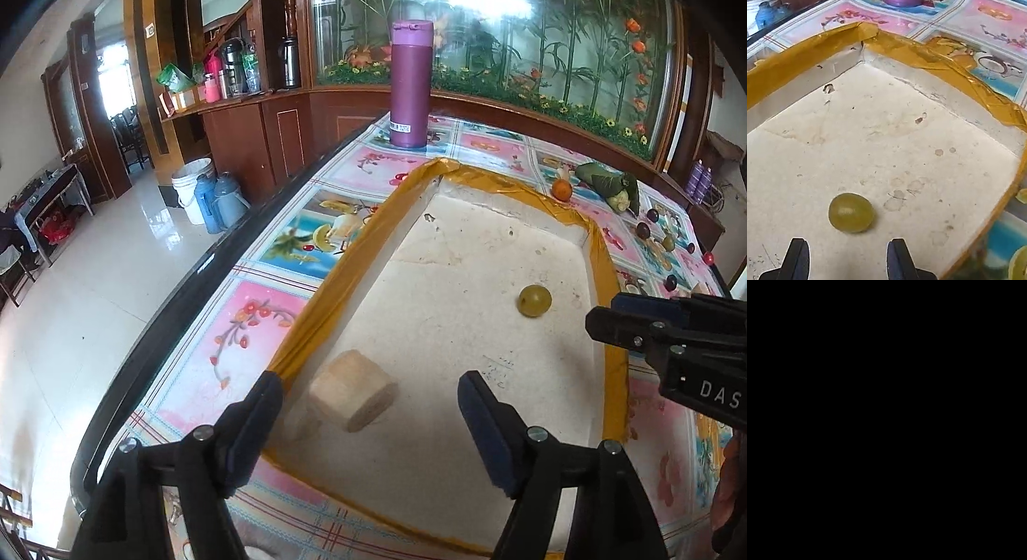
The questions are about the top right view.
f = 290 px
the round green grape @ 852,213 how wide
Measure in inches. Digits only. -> 1.1
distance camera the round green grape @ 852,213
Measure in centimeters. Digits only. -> 16.4
